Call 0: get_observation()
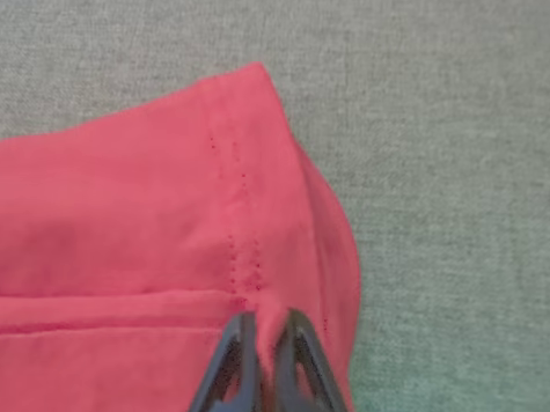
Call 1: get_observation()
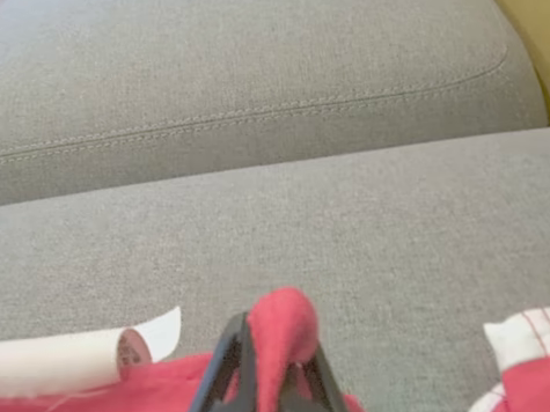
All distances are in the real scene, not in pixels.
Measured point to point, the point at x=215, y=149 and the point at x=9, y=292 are 214 mm apart.
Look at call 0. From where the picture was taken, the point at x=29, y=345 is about 97 mm away.
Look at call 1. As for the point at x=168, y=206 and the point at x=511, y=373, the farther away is the point at x=168, y=206.
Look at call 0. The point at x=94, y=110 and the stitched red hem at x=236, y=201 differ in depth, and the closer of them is the stitched red hem at x=236, y=201.
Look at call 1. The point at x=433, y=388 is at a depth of 169 mm.
